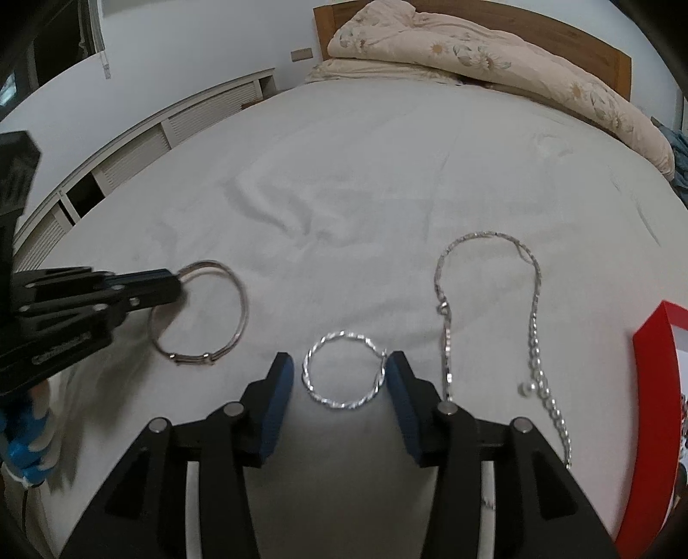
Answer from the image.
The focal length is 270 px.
> What's the depth of the spot at (121, 314) in this frame (cm)? Return JSON.
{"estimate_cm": 10.0}
> What's the depth of the spot at (276, 486) in this frame (cm)? Return JSON.
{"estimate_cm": 8.7}
> What's the depth of the spot at (524, 283) in this frame (cm)? Return JSON.
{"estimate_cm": 13.4}
> What's the depth of the spot at (469, 188) in this frame (cm)? Return JSON.
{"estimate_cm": 20.4}
> What's the depth of the spot at (424, 499) in this frame (cm)? Return JSON.
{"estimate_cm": 7.6}
> What's the depth of the spot at (142, 230) in this frame (cm)? Return JSON.
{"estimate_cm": 25.4}
